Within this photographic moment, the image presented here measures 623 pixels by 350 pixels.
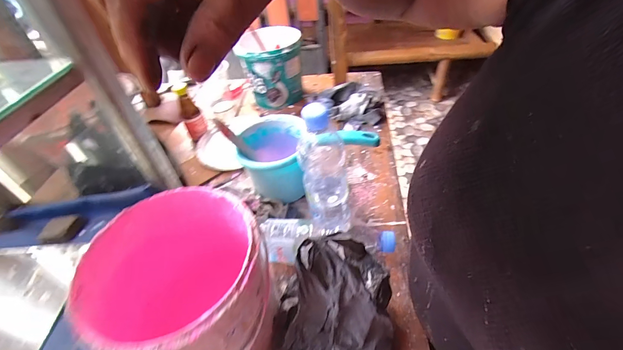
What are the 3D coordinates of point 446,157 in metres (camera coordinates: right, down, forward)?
(0.097, -0.013, 0.219)

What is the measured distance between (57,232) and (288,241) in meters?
0.397

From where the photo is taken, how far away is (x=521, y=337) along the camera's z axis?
0.177 m

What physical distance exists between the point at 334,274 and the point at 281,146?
30.6cm

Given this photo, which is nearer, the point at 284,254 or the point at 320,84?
the point at 284,254

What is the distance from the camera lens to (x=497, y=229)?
18.5 centimetres

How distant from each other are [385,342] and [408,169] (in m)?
1.303

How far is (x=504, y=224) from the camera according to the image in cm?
18.2

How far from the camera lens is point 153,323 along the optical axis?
0.327m

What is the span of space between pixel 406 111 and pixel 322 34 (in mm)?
706

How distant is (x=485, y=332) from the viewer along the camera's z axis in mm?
199

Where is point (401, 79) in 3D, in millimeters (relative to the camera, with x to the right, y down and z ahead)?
(593, -626, 1992)

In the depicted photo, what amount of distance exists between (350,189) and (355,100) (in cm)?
25.6

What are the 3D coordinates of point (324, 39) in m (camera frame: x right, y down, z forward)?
(0.069, -0.741, 1.658)

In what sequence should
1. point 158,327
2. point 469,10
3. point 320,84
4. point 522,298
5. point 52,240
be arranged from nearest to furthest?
point 522,298
point 469,10
point 158,327
point 52,240
point 320,84

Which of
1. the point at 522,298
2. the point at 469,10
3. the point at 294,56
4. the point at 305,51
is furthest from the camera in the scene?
the point at 305,51

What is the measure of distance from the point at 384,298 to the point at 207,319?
7.62 inches

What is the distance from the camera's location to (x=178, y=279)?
0.363 metres

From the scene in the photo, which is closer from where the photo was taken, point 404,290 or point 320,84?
point 404,290

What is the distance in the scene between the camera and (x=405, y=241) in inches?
19.32

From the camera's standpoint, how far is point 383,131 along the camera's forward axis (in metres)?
0.698

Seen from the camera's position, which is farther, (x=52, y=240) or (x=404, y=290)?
(x=52, y=240)

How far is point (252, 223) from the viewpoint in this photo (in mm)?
321
